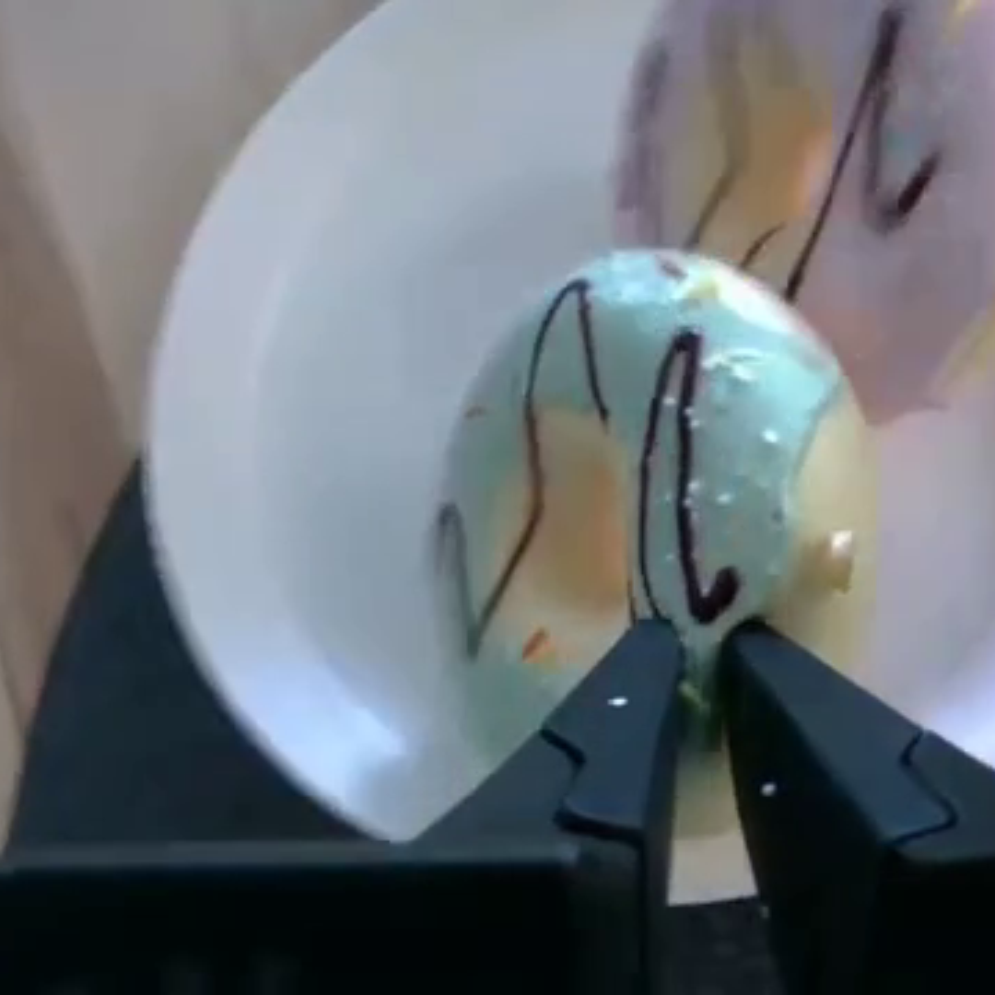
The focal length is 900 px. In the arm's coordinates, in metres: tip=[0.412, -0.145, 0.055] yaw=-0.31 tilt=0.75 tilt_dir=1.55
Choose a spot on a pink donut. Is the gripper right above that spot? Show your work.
Pink donut: pixel (860, 167)
Going straight down, the gripper lands at: (763, 707)
Offset right in the image ~ 0.024 m
Offset up in the image ~ 0.072 m
Image right, in the arm's axes = (cos(yaw), sin(yaw)) = (cos(-0.31), sin(-0.31)) = (0.952, -0.305)
Image up, in the arm's axes = (-sin(yaw), cos(yaw)) = (0.305, 0.952)
Move = offset right * image right + offset up * image up = 0.024 * (0.952, -0.305) + 0.072 * (0.305, 0.952) = (0.045, 0.061) m
Target = tip + move = (0.412, -0.145) + (0.045, 0.061) = (0.457, -0.084) m
Distance to move = sqrt(0.045**2 + 0.061**2) = 0.076 m
Lined up (within 0.02 m)? 0.076 >= 0.02, so no
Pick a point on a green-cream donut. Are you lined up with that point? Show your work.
Green-cream donut: pixel (653, 474)
Going straight down, the gripper lands at: (763, 707)
Offset right in the image ~ -0.005 m
Offset up in the image ~ 0.021 m
Image right, in the arm's axes = (cos(yaw), sin(yaw)) = (cos(-0.31), sin(-0.31)) = (0.952, -0.305)
Image up, in the arm's axes = (-sin(yaw), cos(yaw)) = (0.305, 0.952)
Move = offset right * image right + offset up * image up = -0.005 * (0.952, -0.305) + 0.021 * (0.305, 0.952) = (0.002, 0.022) m
Target = tip + move = (0.412, -0.145) + (0.002, 0.022) = (0.414, -0.123) m
Distance to move = sqrt(0.002**2 + 0.022**2) = 0.022 m
Lined up (within 0.02 m)? 0.022 >= 0.02, so no
